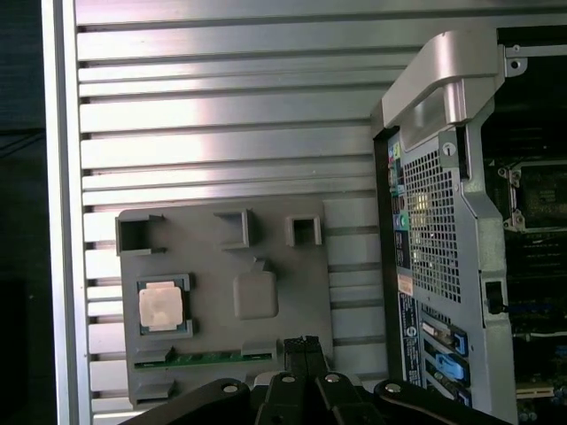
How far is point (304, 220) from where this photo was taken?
0.34m

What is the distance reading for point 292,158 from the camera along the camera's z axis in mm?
385

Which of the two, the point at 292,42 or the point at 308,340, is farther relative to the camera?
the point at 292,42

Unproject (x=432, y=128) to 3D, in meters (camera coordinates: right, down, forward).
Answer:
(0.112, -0.065, 0.260)

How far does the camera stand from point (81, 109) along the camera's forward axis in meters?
0.38

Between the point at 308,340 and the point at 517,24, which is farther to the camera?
the point at 517,24

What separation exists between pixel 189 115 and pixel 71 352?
288 millimetres

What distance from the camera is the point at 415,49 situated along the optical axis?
15.39 inches

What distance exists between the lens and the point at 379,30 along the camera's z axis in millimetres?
391

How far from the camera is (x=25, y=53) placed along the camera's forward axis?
125.8 centimetres

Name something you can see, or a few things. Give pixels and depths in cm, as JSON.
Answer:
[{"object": "cpu", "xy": [161, 306], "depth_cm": 35.5}]

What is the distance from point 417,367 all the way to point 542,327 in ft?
0.40

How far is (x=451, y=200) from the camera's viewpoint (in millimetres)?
244

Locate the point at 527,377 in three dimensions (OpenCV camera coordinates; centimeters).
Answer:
(25.3, 16.7, 35.8)

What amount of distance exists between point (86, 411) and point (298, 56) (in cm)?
44.9

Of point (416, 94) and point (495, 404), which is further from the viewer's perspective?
point (416, 94)

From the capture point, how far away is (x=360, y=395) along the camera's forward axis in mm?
109

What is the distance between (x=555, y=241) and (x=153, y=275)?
42.1 centimetres
